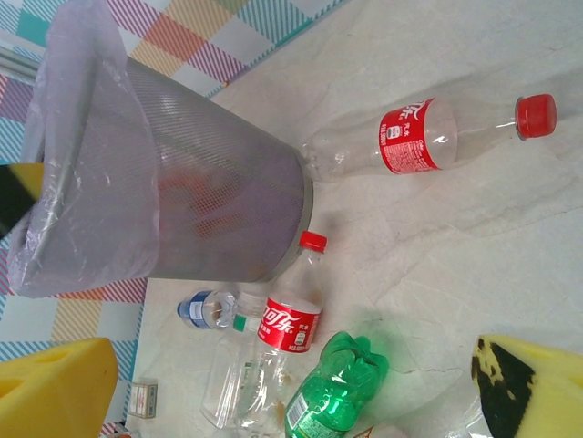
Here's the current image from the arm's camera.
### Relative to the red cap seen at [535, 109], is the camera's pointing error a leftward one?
Yes.

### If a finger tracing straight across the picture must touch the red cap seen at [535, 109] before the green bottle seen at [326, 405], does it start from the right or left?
Right.

